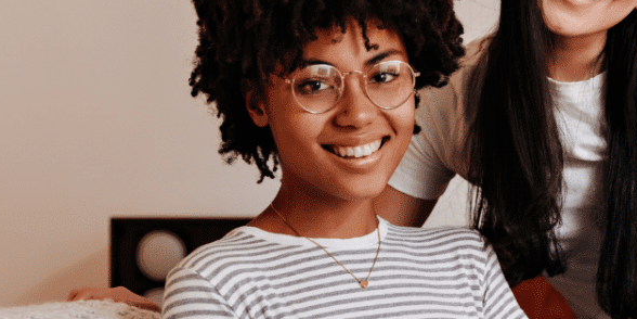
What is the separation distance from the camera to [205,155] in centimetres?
292

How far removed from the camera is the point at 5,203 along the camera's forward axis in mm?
3199

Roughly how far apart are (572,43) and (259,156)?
1.49 ft

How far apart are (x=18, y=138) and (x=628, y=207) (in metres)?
2.46

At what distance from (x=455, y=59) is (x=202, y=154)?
199cm

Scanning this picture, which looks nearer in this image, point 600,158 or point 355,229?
point 355,229

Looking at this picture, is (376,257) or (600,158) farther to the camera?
(600,158)

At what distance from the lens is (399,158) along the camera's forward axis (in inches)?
36.4

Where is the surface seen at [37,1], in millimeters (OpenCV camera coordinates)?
(-908, -515, 3127)

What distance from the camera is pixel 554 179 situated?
3.73 ft

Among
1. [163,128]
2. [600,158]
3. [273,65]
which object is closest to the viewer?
[273,65]

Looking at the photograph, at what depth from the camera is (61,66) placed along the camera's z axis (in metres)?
3.10

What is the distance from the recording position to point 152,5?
300cm

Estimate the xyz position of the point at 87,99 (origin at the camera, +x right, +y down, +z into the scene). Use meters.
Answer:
(-0.74, -0.19, 3.07)

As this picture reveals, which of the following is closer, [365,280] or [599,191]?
[365,280]

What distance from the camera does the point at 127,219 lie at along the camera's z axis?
2.49m

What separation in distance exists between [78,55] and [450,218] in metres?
1.32

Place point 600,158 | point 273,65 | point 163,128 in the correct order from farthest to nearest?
point 163,128
point 600,158
point 273,65

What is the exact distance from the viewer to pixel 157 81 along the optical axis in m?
2.99

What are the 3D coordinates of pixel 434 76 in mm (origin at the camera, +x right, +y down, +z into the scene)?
(127, -90, 989)

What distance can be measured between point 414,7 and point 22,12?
2.50 m

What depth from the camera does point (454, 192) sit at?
2.63 metres

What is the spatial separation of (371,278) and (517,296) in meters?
1.30
